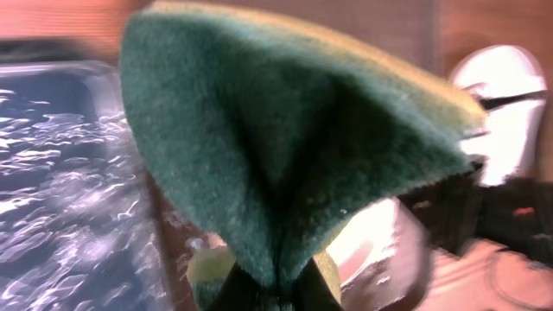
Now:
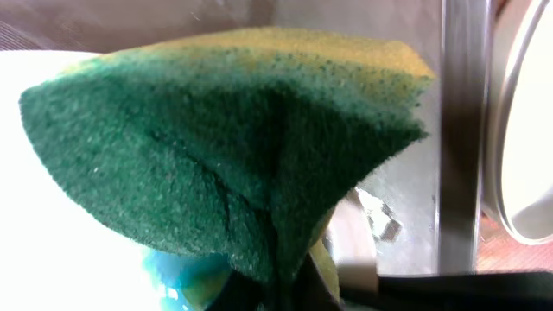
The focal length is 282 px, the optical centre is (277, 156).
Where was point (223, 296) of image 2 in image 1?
on the gripper
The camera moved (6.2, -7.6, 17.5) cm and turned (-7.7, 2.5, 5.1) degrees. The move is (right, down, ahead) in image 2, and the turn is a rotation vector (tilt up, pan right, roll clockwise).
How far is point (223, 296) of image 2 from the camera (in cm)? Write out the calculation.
Match in image 1: it moves with the camera, so can't triangulate
Estimated depth ≈ 6.0 cm
